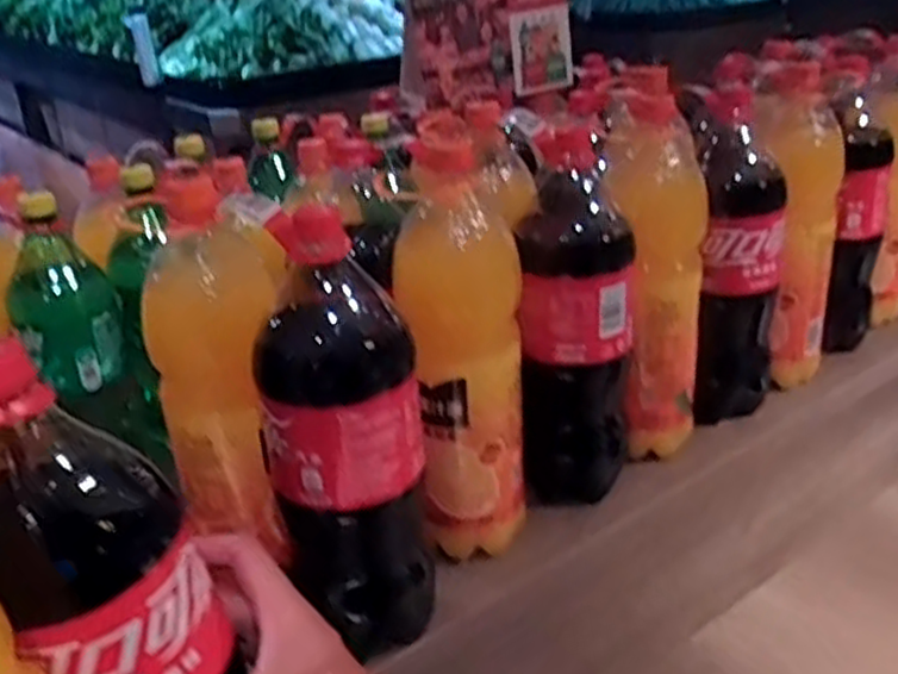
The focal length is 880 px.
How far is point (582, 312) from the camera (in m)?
0.71
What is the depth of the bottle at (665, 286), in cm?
80.8
